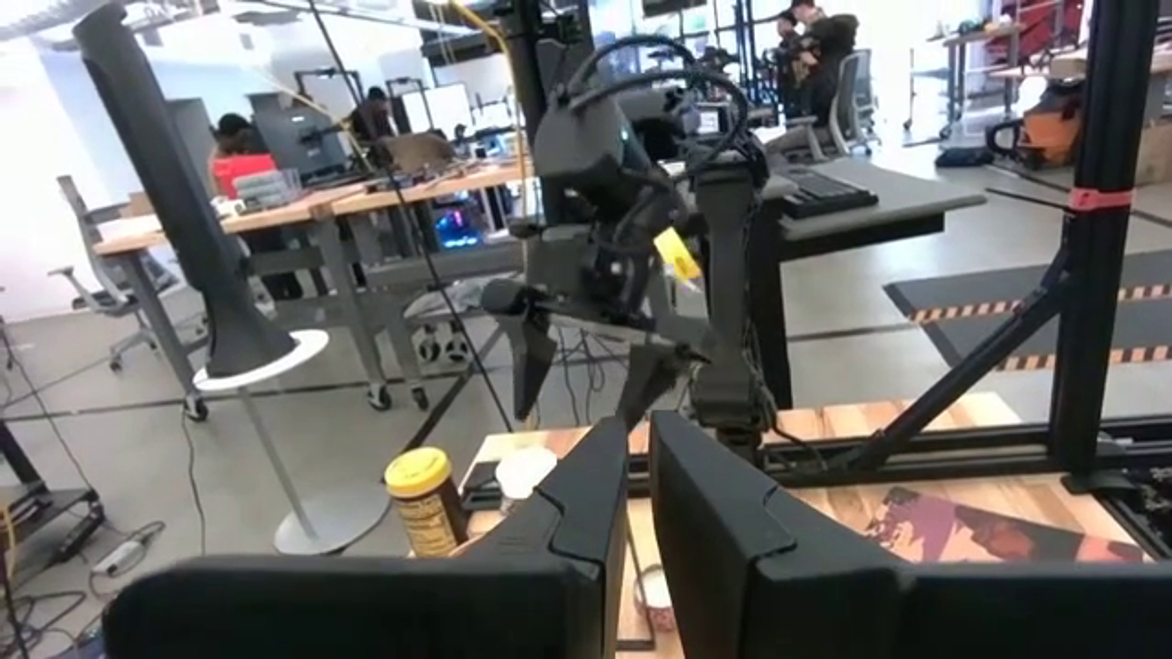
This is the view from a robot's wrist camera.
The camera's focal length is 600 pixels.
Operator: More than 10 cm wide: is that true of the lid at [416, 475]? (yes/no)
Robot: No
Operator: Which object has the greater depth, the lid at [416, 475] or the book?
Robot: book
